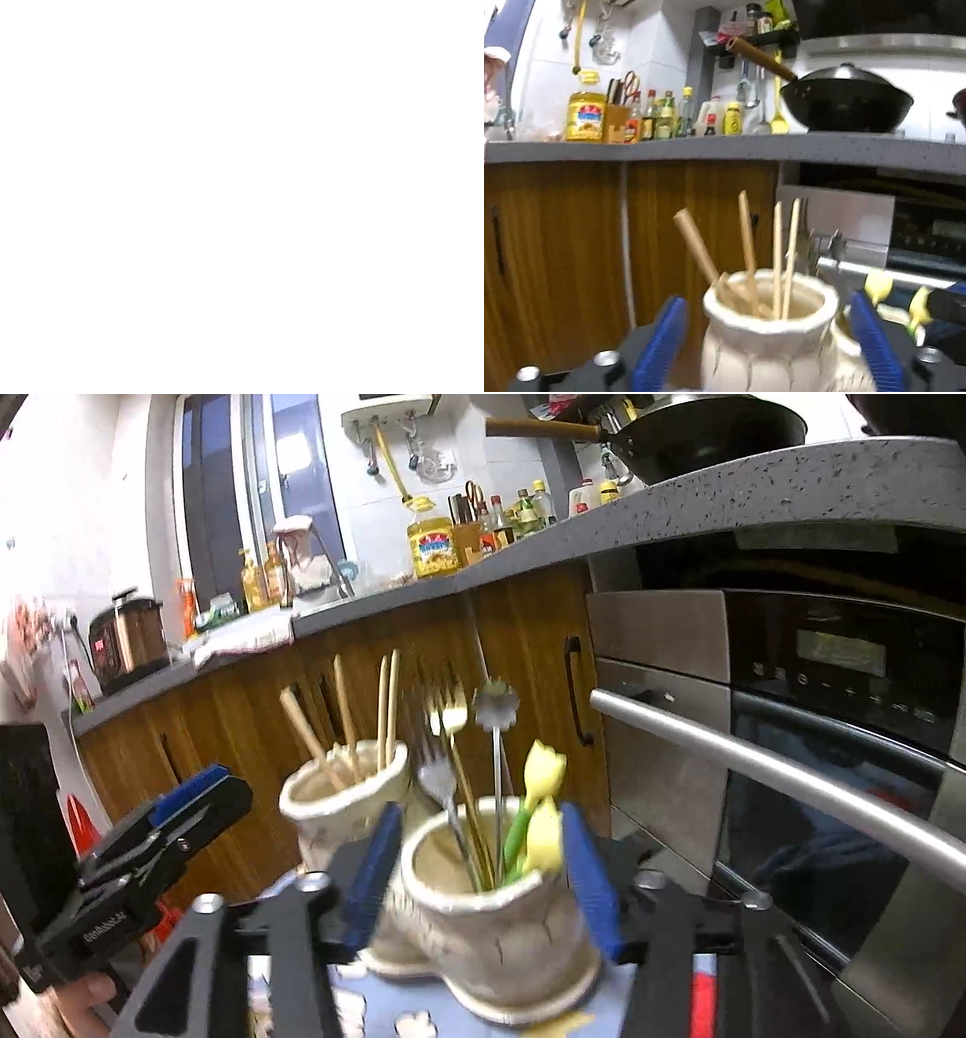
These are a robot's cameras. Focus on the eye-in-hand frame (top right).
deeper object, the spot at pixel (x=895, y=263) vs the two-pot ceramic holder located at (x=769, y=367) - the spot at pixel (x=895, y=263)
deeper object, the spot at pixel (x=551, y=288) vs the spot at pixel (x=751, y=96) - the spot at pixel (x=751, y=96)
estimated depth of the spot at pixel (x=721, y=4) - 120.0 centimetres
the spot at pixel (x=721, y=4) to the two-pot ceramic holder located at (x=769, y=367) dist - 145.9 centimetres
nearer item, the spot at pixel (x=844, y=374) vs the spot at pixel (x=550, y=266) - the spot at pixel (x=844, y=374)
